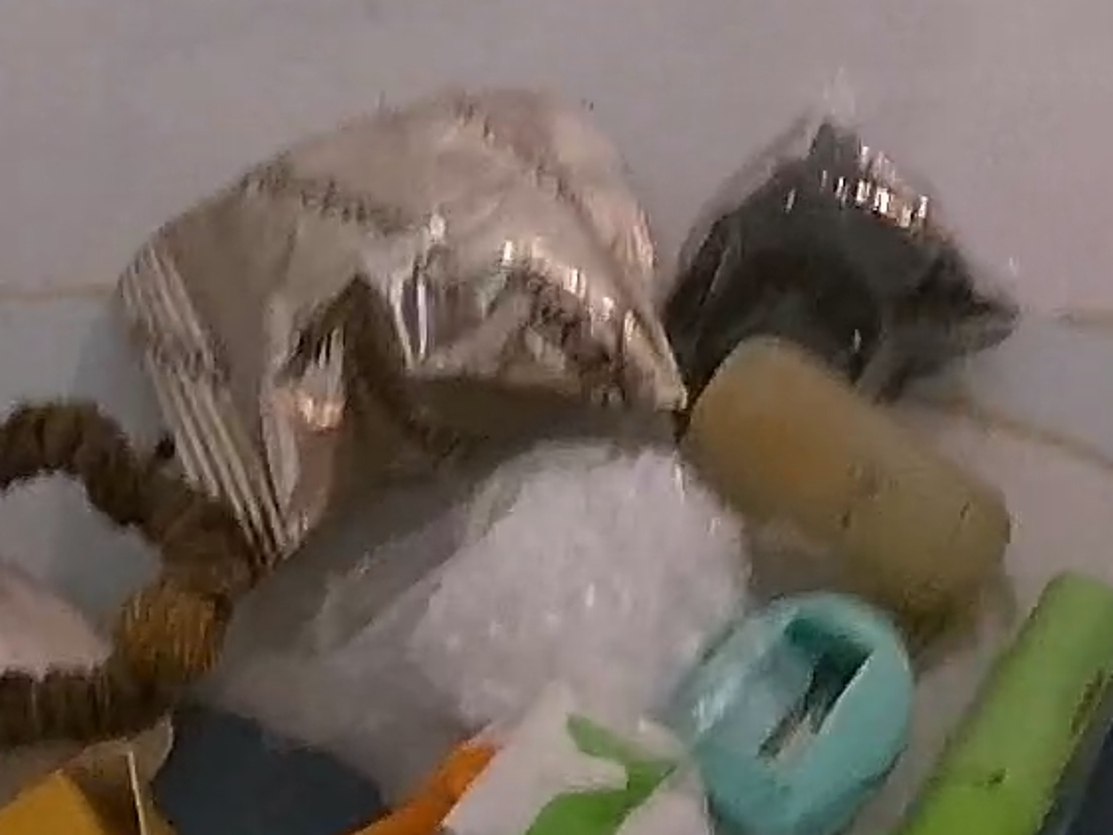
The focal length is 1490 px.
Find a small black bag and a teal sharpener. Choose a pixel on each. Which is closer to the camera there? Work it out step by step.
Small black bag: at (836, 260), depth ≈ 23.5 cm
Teal sharpener: at (796, 726), depth ≈ 20.4 cm
Depths: 20.4 < 23.5
Answer: teal sharpener
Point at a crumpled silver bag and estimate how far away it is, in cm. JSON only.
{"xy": [409, 280], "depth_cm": 21.7}
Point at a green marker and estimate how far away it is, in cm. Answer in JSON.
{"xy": [994, 796], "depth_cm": 19.4}
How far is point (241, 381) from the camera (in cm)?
22.7
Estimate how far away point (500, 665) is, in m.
0.209
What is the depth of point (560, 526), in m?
0.211
